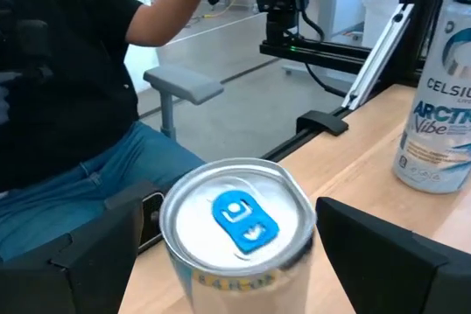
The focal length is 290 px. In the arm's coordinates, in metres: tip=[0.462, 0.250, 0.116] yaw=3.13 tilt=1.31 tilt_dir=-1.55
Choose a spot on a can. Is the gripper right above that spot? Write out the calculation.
Can: pixel (238, 213)
Going straight down, the gripper lands at: (233, 207)
Gap right in the image ≈ 0.001 m
Gap up in the image ≈ -0.011 m
Image right, in the arm's axes = (cos(yaw), sin(yaw)) = (cos(3.13), sin(3.13)) = (-1.000, 0.012)
Image up, in the arm's axes = (-sin(yaw), cos(yaw)) = (-0.012, -1.000)
Move = gap right · image right + gap up · image up = 0.001 · (-1.000, 0.012) + (-0.011) · (-0.012, -1.000) = (-0.001, 0.011) m
Target = tip + move = (0.462, 0.250) + (-0.001, 0.011) = (0.461, 0.261) m
Distance to move = √((-0.001)² + 0.011²) = 0.011 m
Lined up (within 0.02 m)? 0.011 < 0.02, so yes
